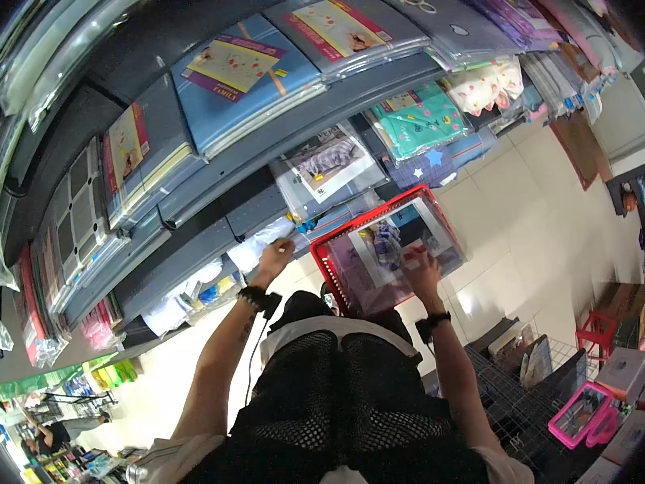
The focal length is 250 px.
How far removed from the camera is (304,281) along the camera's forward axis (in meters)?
1.514

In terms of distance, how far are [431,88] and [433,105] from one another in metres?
0.084

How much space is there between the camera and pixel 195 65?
1.198 ft

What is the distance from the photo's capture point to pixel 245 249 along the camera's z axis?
1.005 meters

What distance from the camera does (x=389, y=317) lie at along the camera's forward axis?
84.9 cm

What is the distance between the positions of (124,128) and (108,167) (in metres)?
0.095

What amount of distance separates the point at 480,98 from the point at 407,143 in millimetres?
357

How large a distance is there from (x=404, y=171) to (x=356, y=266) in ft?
1.463

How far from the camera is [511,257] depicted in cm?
149.8

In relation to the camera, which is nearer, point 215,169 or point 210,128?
point 210,128

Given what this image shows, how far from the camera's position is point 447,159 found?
0.930 m

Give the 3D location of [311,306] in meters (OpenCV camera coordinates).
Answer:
(-0.046, 0.262, 0.988)

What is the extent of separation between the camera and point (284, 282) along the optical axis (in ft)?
4.822

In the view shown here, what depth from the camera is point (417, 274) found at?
2.112 ft

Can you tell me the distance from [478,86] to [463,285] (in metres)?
1.257

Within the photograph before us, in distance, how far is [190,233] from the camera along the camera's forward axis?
71.7 cm

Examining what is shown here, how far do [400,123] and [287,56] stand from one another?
40.4 centimetres

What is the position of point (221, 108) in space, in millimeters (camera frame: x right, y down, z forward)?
(-170, -229, 352)

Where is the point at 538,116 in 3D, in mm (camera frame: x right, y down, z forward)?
(1764, -1019, 1224)
